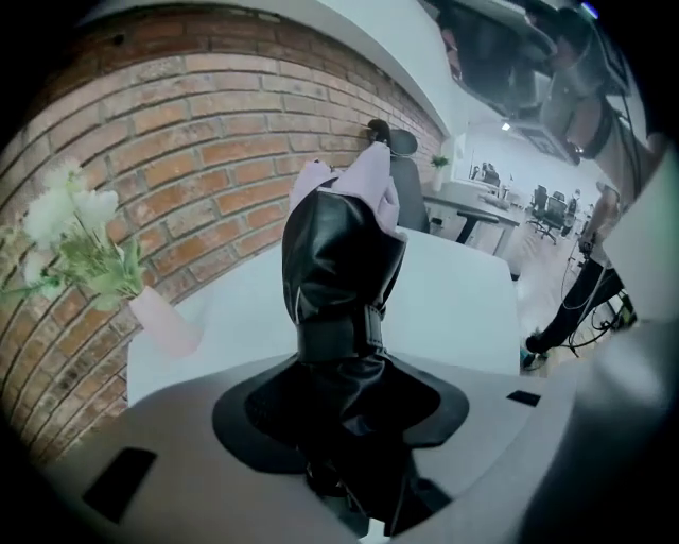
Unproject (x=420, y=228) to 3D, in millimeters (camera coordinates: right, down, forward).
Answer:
(432, -226, 766)

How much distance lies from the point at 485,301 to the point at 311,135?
0.636m

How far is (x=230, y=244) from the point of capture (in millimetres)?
363

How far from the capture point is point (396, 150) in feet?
1.983

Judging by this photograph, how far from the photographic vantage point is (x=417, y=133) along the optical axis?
3.287ft

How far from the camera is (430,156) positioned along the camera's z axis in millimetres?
1446

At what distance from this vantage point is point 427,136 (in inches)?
47.34

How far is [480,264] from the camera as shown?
32.6cm

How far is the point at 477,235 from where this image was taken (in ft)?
5.959

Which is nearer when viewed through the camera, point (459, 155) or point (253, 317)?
point (253, 317)

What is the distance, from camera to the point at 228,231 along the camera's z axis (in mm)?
347

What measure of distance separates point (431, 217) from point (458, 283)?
2.745m

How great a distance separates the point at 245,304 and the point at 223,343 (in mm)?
90

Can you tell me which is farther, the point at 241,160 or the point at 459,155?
the point at 459,155

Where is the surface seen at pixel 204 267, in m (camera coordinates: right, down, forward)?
(-0.326, -0.012, 0.324)

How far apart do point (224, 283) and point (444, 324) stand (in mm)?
470

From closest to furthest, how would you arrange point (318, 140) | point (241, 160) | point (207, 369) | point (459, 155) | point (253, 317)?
point (207, 369), point (253, 317), point (241, 160), point (318, 140), point (459, 155)

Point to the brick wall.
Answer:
(203, 128)
